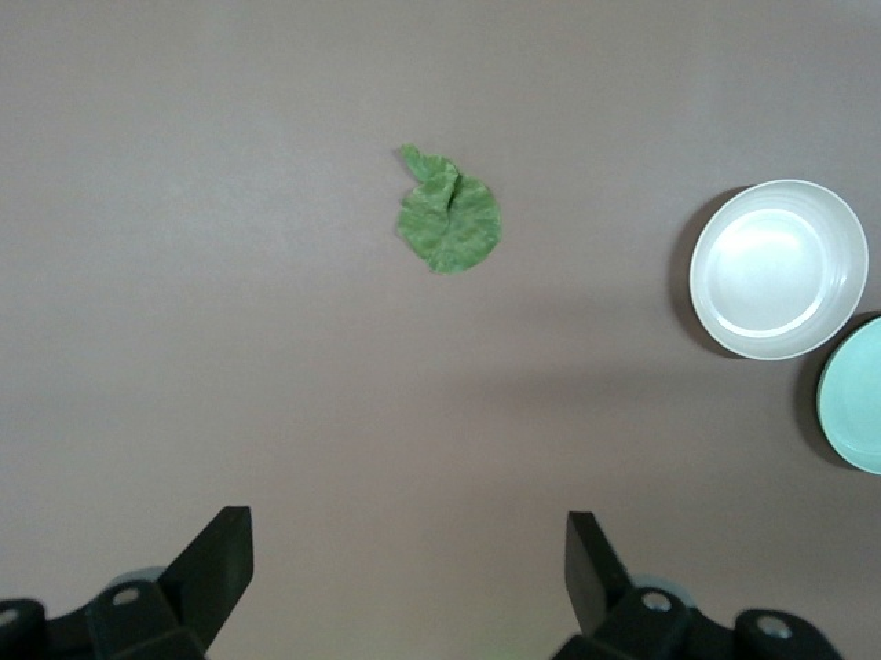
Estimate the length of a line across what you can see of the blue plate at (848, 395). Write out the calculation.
True span ≈ 15.0 cm
Opposite edges: (849, 337), (849, 461)
Apparent span = 461 - 337 = 124 px
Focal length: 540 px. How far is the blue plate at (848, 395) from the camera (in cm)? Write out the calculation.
Depth = focal length · true span / apparent span = 540 · 15.0 / 124 = 65.3 cm
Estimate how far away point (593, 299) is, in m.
0.609
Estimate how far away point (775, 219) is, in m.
0.592
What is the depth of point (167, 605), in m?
0.104
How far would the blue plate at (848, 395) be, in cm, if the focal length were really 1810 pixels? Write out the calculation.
Depth = focal length · true span / apparent span = 1810 · 15.0 / 124 = 219.0 cm
